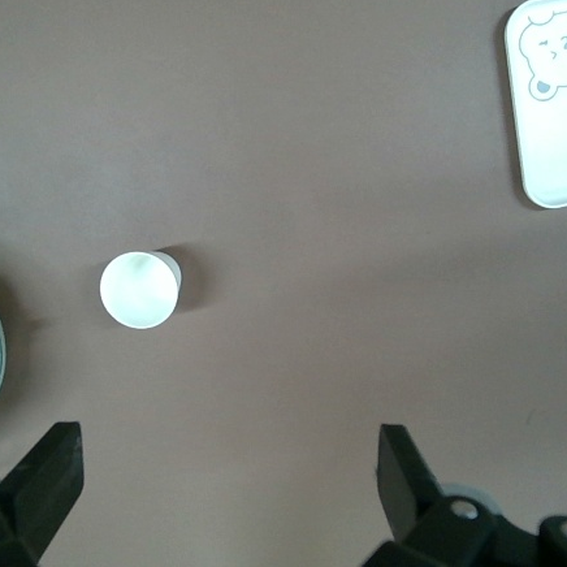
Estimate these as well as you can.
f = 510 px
How far ahead of the fingertips, along the approach axis, is the cup @ x=141, y=281?
A. 50.9 cm
B. 35.9 cm
C. 25.3 cm
B
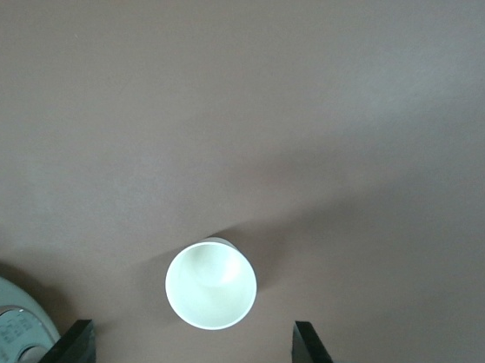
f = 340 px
How far ahead of the fingertips, along the approach axis, is the cup @ x=210, y=280?
A. 31.7 cm
B. 12.0 cm
C. 7.4 cm
D. 19.5 cm
D
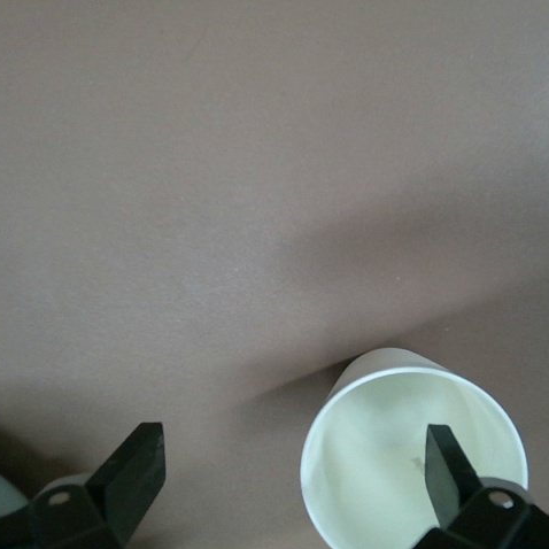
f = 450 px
How far ahead of the fingertips, along the approach axis, is the cup @ x=363, y=488? [centimetres]
2.8 cm.
